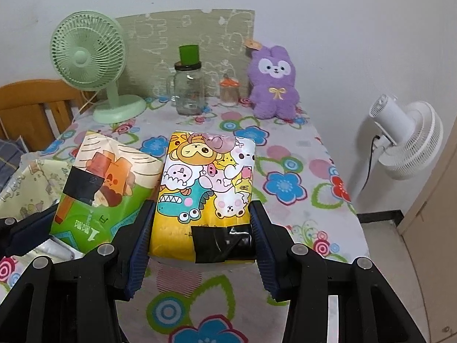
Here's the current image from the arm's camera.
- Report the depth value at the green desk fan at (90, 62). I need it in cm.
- 46.1 cm.
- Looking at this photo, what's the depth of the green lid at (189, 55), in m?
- 0.529 m.
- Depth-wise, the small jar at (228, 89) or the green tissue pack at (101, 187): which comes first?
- The green tissue pack.
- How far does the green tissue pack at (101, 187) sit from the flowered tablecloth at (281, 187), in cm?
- 32.9 cm.
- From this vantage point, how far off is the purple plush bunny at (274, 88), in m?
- 0.552 m.
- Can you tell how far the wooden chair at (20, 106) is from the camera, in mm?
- 779 mm.
